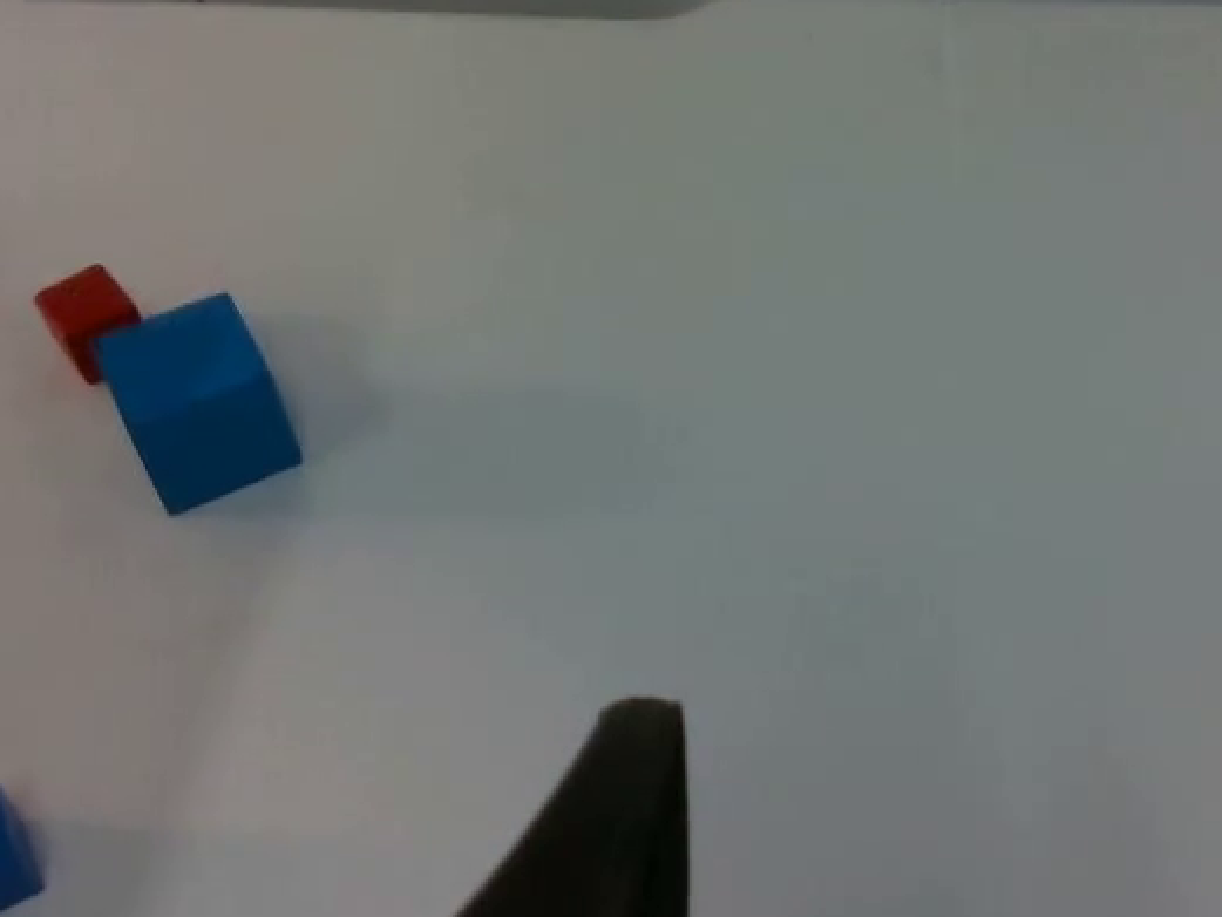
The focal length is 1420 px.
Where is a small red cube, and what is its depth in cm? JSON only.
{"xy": [85, 313], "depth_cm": 54.4}
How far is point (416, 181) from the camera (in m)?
0.647
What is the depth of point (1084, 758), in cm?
45.4
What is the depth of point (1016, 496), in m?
0.526
